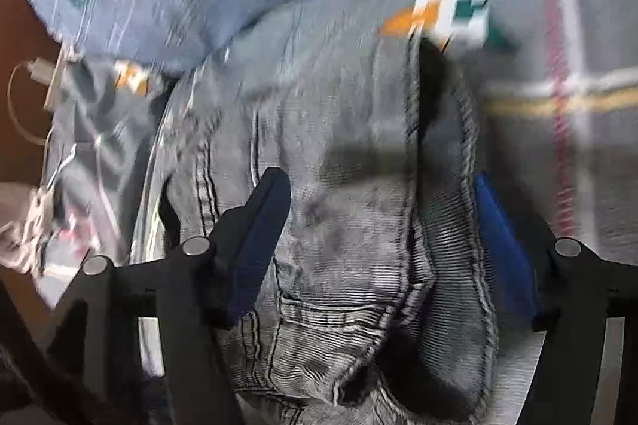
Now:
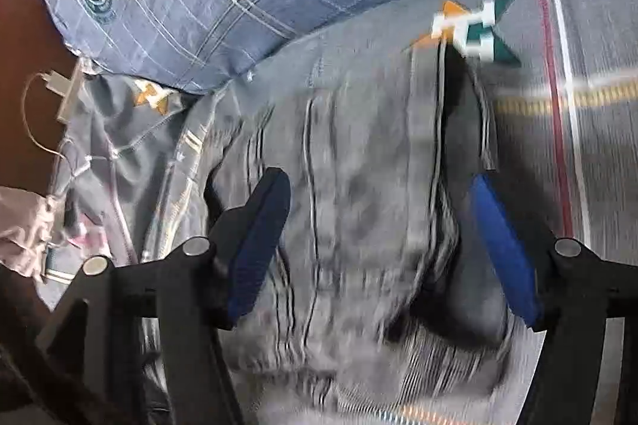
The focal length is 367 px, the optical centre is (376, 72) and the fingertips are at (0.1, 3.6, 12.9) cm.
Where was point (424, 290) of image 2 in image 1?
[393, 336]
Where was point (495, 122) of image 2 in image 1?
[486, 125]
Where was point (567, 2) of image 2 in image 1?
out of view
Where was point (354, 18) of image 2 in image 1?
out of view
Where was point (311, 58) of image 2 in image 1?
[285, 36]
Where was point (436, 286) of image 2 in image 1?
[407, 330]
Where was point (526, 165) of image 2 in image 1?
[522, 177]
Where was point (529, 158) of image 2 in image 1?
[525, 169]
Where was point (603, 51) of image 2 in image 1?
[614, 42]
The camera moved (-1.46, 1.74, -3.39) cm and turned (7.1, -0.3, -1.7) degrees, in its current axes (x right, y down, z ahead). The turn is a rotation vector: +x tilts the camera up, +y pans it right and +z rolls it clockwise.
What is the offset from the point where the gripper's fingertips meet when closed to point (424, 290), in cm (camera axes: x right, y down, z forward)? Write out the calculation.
In image 1: (393, 336)
Lens distortion: too large to triangulate
Depth ≈ 16.0 cm
Right of the camera ≈ 2.4 cm
Down from the camera ≈ 11.0 cm
From the fingertips = (right, down, depth) - fingertips = (2.4, 11.0, 16.0) - (0.1, 3.6, 12.9) = (2.3, 7.4, 3.1) cm
Between the fingers? no
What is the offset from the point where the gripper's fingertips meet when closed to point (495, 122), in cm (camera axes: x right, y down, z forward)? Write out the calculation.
In image 1: (486, 125)
Lens distortion: small
With the camera's turn undone = (486, 125) rotated by (-7.1, 0.3, 1.7) degrees = (489, 176)
Shift in y = 176 - 122 = 54 px
Pixels from centre = 176 - 72 = 104 px
Depth = (focal length × move down - pixels from centre × move ahead) / shift = (367 × 1.74 - 104 × (-3.39)) / 54 = (638.58 - (-352.56)) / 54 = 991.14 / 54 = 18.4 cm
Right of the camera ≈ 6.3 cm
Down from the camera ≈ 2.6 cm
From the fingertips = (right, down, depth) - fingertips = (6.3, 2.6, 18.4) - (0.1, 3.6, 12.9) = (6.2, -1.0, 5.5) cm
Between the fingers? no
